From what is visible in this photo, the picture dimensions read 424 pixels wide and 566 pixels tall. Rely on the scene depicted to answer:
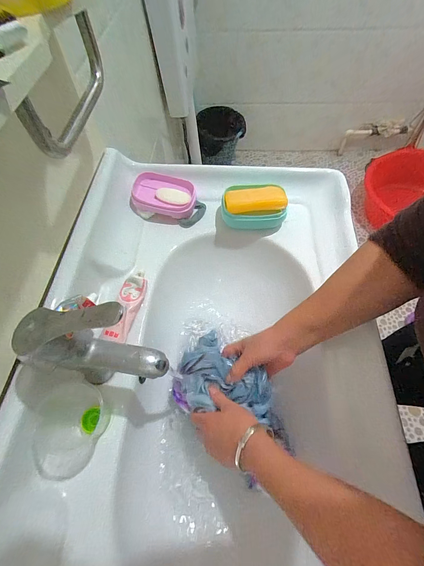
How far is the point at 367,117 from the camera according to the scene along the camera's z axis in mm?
1482

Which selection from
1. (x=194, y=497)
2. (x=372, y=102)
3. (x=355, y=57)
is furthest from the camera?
(x=372, y=102)

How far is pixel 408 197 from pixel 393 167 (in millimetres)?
178

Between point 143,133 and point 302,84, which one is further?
point 302,84

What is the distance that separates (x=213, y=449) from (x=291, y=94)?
1629 millimetres

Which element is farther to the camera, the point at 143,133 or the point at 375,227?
the point at 375,227

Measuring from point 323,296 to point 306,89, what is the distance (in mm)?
1465

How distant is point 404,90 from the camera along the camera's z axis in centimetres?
136.9

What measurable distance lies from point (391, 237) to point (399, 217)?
0.074 ft

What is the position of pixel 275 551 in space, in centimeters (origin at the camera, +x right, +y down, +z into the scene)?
(8.1, 34.2, 32.8)

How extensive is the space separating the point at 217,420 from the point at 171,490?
0.438ft

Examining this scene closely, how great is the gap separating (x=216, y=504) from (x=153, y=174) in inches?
22.29

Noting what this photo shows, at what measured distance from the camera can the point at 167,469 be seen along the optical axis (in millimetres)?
398

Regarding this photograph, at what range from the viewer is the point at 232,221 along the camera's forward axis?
48.1 cm

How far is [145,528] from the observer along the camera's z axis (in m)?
0.337

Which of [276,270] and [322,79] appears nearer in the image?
[276,270]

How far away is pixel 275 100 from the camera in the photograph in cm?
139.4

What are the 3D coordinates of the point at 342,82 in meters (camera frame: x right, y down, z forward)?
(0.665, -1.020, 1.334)

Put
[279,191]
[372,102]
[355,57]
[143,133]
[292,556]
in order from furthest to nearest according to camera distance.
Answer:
[372,102] > [355,57] > [143,133] > [279,191] > [292,556]

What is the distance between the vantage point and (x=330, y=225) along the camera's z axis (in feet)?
1.665

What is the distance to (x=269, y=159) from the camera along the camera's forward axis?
1638 millimetres

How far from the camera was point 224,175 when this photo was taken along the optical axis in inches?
20.63

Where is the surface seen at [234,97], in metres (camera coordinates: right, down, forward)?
(0.119, -0.969, 1.371)
